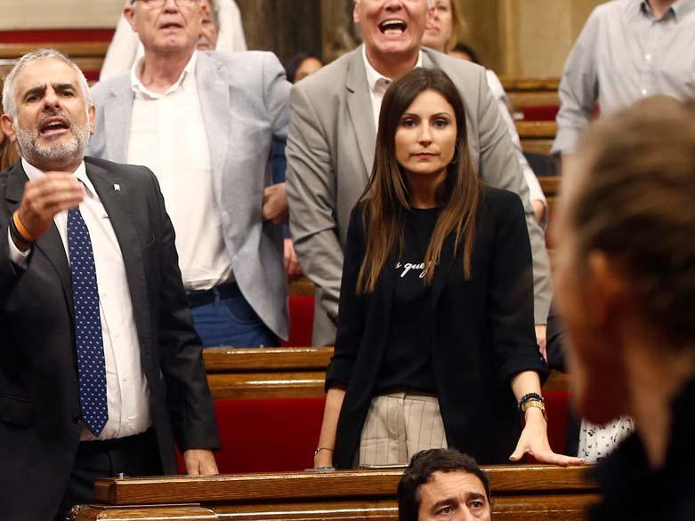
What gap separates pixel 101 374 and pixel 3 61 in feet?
29.6

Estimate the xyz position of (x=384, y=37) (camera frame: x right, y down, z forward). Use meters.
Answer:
(0.09, -0.56, 7.96)

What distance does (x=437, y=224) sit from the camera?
6236 millimetres

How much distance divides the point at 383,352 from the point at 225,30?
218 inches

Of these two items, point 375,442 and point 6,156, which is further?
point 6,156

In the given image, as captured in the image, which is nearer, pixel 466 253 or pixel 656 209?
pixel 656 209

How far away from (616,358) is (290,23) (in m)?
14.2

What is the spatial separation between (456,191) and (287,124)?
201 centimetres

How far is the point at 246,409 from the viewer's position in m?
7.14

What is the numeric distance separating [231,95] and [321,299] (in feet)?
2.82

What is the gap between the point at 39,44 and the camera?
56.3 feet

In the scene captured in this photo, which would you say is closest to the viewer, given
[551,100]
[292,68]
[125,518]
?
[125,518]

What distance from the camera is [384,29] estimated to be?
8.01 meters

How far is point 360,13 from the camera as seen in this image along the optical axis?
8.19 m

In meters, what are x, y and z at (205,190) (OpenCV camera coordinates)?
(-0.36, -0.18, 7.93)

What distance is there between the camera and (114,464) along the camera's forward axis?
585 cm

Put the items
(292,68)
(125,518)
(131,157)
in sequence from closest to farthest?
(125,518)
(131,157)
(292,68)

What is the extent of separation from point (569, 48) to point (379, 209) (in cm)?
1026

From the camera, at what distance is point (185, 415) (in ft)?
19.8

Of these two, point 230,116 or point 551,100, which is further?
point 551,100

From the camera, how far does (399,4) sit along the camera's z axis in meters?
7.98

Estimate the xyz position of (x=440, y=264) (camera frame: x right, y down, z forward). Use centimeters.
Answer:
(18, 1, 613)

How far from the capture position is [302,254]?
24.5 ft
